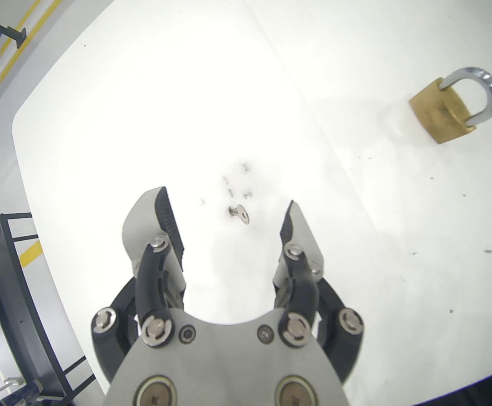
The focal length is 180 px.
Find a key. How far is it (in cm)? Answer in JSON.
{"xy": [240, 214], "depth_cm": 19.1}
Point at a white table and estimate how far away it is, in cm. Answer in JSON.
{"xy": [191, 96], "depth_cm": 20.1}
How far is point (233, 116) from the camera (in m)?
0.189
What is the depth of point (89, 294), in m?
0.260
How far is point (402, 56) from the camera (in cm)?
14.5
